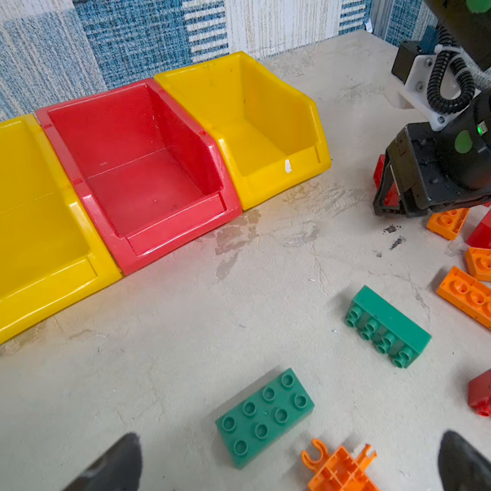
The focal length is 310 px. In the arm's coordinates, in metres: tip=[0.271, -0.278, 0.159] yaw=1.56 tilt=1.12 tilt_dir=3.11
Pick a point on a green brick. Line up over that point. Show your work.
Green brick: at (280, 405)
Where the gripper would land: (278, 488)
Offset right in the image ≈ 0.000 m
Offset up in the image ≈ 0.045 m
Image right, in the arm's axes = (cos(yaw), sin(yaw)) = (cos(1.56), sin(1.56)) = (0.011, 1.000)
Image up, in the arm's axes = (-sin(yaw), cos(yaw)) = (-1.000, 0.011)
Move = offset right · image right + offset up · image up = 0.000 · (0.011, 1.000) + 0.045 · (-1.000, 0.011) = (-0.045, 0.000) m
Goal = tip + move = (0.271, -0.278) + (-0.045, 0.000) = (0.226, -0.278) m
Length of the move = √((-0.045)² + 0.000²) = 0.045 m
Lined up already (within 0.02 m)? 0.045 ≥ 0.02, so no
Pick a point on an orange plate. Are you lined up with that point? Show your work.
Orange plate: at (446, 222)
Where the gripper would land: (278, 488)
Offset right in the image ≈ 0.182 m
Offset up in the image ≈ 0.225 m
Image right, in the arm's axes = (cos(yaw), sin(yaw)) = (cos(1.56), sin(1.56)) = (0.011, 1.000)
Image up, in the arm's axes = (-sin(yaw), cos(yaw)) = (-1.000, 0.011)
Move = offset right · image right + offset up · image up = 0.182 · (0.011, 1.000) + 0.225 · (-1.000, 0.011) = (-0.223, 0.184) m
Goal = tip + move = (0.271, -0.278) + (-0.223, 0.184) = (0.048, -0.094) m
Length of the move = √((-0.223)² + 0.184²) = 0.289 m
Lined up (within 0.02 m)? 0.289 ≥ 0.02, so no
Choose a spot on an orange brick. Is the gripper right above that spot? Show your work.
Orange brick: at (464, 291)
Where the gripper would land: (278, 488)
Offset right in the image ≈ 0.171 m
Offset up in the image ≈ 0.141 m
Image right, in the arm's axes = (cos(yaw), sin(yaw)) = (cos(1.56), sin(1.56)) = (0.011, 1.000)
Image up, in the arm's axes = (-sin(yaw), cos(yaw)) = (-1.000, 0.011)
Move = offset right · image right + offset up · image up = 0.171 · (0.011, 1.000) + 0.141 · (-1.000, 0.011) = (-0.139, 0.173) m
Goal = tip + move = (0.271, -0.278) + (-0.139, 0.173) = (0.132, -0.105) m
Length of the move = √((-0.139)² + 0.173²) = 0.222 m
Lined up (within 0.02 m)? 0.222 ≥ 0.02, so no
